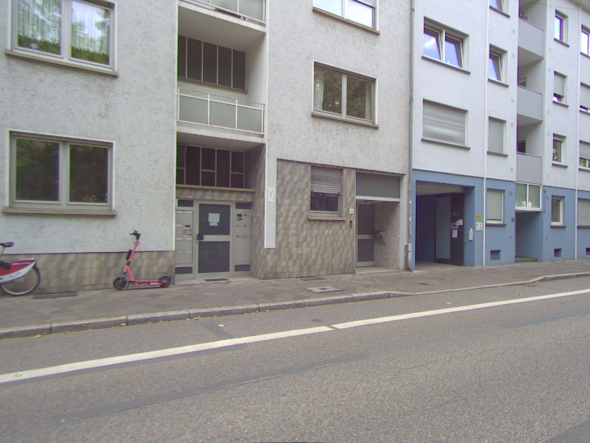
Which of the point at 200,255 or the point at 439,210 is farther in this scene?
the point at 439,210

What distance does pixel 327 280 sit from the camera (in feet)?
30.8

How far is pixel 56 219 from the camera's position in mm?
7293

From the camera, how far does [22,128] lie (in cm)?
703

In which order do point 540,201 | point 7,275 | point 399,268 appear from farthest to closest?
point 540,201 > point 399,268 > point 7,275

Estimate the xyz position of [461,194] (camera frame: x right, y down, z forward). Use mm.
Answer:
(6584, -1035, 14436)

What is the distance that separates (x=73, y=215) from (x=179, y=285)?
2.56 m

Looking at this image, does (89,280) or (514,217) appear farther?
(514,217)

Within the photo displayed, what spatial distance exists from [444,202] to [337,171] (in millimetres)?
6467

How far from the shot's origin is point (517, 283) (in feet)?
34.9

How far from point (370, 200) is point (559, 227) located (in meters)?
11.0

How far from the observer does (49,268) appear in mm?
7211

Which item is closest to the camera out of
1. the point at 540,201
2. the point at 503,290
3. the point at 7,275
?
the point at 7,275

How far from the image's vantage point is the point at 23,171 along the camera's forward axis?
468 inches

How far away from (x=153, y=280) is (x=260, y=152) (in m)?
4.08

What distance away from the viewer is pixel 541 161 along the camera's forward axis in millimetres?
16608

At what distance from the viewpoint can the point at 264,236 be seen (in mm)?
9646

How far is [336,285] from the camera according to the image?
8655 millimetres

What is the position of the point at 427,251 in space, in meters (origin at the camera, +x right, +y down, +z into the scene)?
(5.81, 1.27, 15.94)

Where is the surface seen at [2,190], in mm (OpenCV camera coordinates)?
(-5539, -559, 6835)

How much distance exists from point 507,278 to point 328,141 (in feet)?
23.0

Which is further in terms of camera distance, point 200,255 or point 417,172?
point 417,172

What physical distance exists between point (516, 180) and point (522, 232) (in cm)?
288
